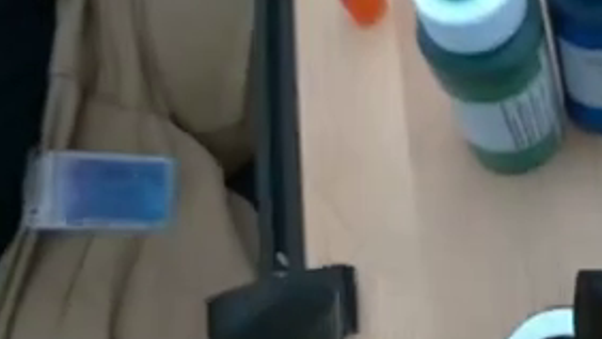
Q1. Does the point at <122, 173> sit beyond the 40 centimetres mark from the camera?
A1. yep

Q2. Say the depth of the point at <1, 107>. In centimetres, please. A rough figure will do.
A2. Somewhere near 58 centimetres.

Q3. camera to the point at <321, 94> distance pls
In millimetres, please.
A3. Around 287 millimetres.

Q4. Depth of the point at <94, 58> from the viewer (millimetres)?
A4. About 640 millimetres.

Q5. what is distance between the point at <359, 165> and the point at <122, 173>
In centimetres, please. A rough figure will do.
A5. About 36 centimetres.

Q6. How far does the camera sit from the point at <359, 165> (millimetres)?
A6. It's about 268 millimetres away.

